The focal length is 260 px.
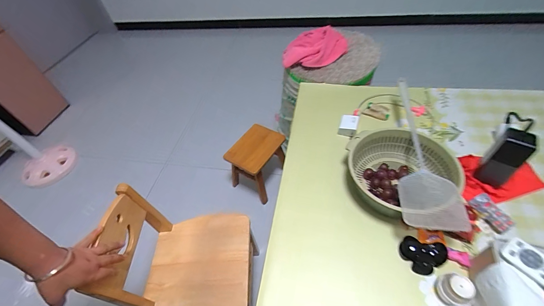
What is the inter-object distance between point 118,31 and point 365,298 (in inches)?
111.22

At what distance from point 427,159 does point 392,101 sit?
0.827ft

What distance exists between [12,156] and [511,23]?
138.66 inches

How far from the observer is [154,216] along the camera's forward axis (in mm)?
749

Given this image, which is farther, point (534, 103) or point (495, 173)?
point (534, 103)

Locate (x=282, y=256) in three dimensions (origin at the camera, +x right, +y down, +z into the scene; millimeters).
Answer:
(25, 237, 589)

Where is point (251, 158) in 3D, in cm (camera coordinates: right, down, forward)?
(-8.4, 2.0, 103.8)

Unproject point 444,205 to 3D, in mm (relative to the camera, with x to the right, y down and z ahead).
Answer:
(337, 103, 504)

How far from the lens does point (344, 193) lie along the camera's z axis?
634mm

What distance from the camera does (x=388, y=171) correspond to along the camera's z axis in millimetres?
625

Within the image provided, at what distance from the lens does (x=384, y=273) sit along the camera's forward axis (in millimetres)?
511

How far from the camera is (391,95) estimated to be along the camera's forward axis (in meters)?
0.823

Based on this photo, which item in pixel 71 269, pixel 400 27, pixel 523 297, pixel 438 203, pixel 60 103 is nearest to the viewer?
pixel 523 297

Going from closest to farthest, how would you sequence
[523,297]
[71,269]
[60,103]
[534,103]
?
[523,297]
[71,269]
[534,103]
[60,103]

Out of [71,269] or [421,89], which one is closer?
[71,269]

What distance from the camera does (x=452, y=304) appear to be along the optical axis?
44.3cm

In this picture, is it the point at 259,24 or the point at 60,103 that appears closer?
the point at 60,103

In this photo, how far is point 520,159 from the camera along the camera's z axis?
1.742ft

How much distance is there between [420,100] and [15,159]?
2141 millimetres

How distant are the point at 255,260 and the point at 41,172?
1242 mm

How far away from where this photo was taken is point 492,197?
574mm

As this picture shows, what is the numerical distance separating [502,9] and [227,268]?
2639 millimetres

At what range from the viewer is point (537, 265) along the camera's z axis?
390 mm
